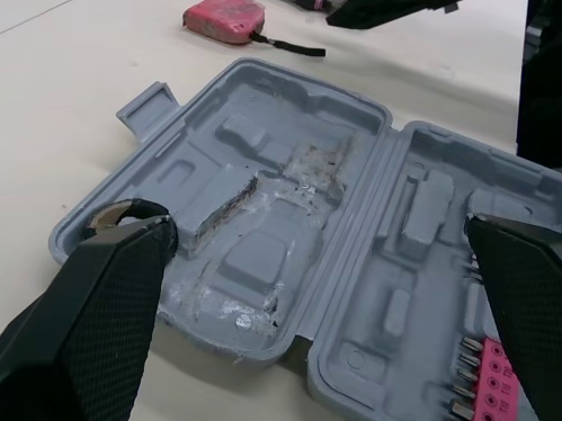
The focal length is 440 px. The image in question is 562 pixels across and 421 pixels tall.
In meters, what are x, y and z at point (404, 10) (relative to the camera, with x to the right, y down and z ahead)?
(0.094, -0.152, 0.330)

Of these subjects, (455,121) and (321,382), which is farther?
(455,121)

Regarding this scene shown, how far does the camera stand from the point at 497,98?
0.376 meters

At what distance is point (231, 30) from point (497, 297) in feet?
1.091

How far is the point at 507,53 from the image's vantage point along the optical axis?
1.455 ft

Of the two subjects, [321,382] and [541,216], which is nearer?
[321,382]

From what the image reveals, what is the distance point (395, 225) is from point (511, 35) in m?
0.378

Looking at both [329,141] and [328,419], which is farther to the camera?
[329,141]

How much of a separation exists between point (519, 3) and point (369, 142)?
0.520 m

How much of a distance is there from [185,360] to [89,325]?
0.454 ft

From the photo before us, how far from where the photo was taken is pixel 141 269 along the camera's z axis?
0.272ft

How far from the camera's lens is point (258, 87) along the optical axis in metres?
0.319

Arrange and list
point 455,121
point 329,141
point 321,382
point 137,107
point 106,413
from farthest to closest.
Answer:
point 455,121 > point 329,141 > point 137,107 > point 321,382 > point 106,413

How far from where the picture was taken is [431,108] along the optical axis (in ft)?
1.148

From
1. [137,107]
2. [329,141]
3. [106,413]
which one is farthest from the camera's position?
[329,141]

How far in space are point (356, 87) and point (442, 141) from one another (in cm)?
9.4

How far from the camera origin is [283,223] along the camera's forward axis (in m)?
0.241

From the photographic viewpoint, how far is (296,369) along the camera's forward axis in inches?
7.71

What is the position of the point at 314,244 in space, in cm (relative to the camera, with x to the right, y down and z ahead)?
(1.7, 1.8, 23.5)

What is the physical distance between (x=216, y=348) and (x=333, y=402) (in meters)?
0.050

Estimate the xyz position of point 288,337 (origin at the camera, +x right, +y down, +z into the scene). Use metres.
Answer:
(0.003, 0.052, 0.184)

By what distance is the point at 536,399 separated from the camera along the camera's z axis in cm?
7.6

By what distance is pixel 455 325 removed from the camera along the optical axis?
212 millimetres
